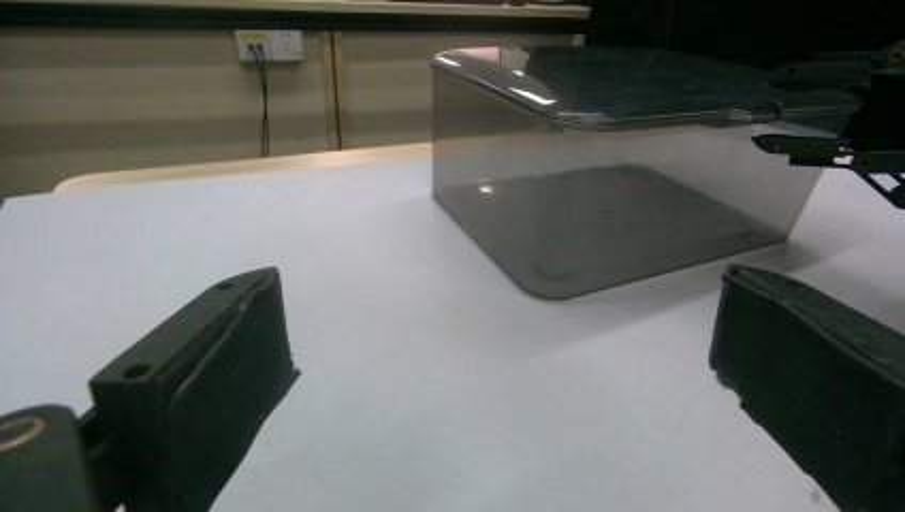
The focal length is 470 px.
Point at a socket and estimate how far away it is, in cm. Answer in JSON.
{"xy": [278, 43], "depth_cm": 127.2}
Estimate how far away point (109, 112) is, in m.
1.197
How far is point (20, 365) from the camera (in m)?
0.198
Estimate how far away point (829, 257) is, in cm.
31.6
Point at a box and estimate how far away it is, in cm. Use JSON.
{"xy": [607, 182], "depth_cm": 22.1}
